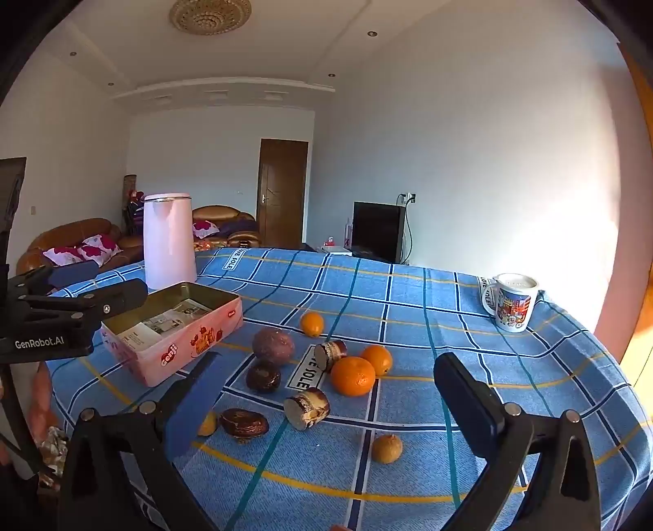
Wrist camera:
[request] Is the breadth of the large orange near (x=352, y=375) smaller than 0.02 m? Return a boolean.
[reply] false
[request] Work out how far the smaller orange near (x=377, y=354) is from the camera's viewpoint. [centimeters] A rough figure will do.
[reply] 28 cm
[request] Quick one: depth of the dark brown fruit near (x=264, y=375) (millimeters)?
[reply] 241 mm
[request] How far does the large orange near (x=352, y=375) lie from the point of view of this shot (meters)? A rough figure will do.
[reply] 0.24 m
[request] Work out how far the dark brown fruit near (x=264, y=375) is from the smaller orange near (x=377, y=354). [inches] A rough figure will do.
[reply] 5 in
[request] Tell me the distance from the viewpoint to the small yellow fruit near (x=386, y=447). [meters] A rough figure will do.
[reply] 0.16 m
